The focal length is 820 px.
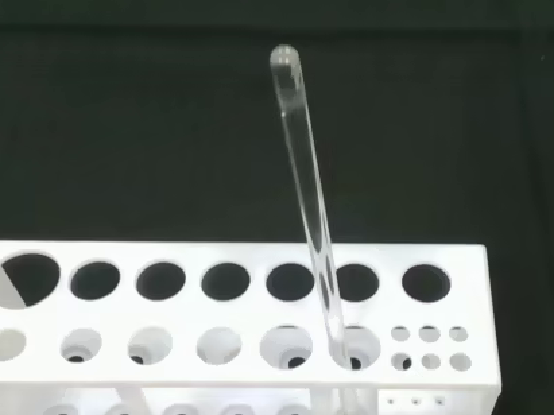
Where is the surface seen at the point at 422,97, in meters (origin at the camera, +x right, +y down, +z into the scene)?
(0.097, -0.073, 0.547)

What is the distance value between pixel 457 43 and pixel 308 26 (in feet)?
0.350

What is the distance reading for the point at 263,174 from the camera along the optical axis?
51.3cm

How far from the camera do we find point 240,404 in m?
0.416

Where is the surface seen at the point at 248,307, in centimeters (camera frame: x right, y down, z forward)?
(-1.2, 4.3, 35.3)

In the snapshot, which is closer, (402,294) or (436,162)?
(402,294)

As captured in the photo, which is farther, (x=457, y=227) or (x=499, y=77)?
(x=499, y=77)

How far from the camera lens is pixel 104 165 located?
0.523 m

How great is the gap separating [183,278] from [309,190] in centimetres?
13.7

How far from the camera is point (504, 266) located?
1.517 feet

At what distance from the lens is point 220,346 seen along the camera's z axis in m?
0.355

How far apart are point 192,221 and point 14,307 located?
0.447ft

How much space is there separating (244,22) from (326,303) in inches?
13.24

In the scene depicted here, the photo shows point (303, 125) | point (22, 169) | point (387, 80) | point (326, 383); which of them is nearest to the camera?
point (303, 125)

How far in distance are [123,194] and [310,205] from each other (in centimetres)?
26.8

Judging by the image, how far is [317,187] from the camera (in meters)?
0.256

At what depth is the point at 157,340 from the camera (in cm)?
35.7

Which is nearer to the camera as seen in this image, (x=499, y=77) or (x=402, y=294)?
(x=402, y=294)

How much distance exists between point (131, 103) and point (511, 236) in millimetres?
260

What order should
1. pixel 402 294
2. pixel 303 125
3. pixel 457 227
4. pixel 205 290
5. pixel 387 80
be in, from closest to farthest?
pixel 303 125
pixel 402 294
pixel 205 290
pixel 457 227
pixel 387 80

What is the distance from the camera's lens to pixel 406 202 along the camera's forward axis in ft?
1.621

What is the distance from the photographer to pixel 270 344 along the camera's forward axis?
35.2 cm

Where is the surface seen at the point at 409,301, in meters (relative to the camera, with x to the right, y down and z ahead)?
(0.057, 0.041, 0.352)
